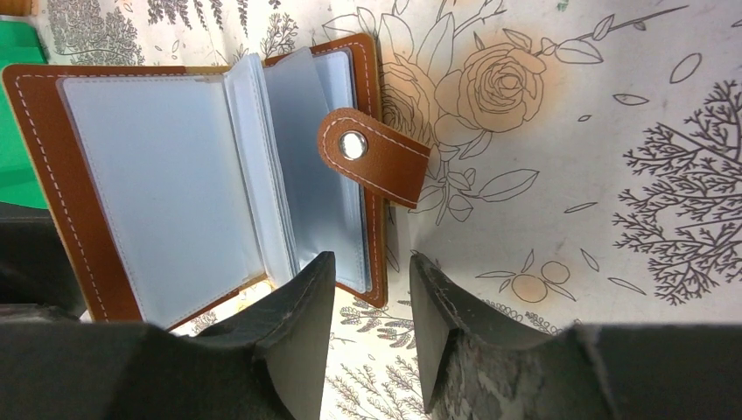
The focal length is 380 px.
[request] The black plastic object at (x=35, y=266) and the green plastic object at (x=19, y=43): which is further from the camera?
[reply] The green plastic object
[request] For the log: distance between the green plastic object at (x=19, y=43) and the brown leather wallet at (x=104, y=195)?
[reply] About 10.7 inches
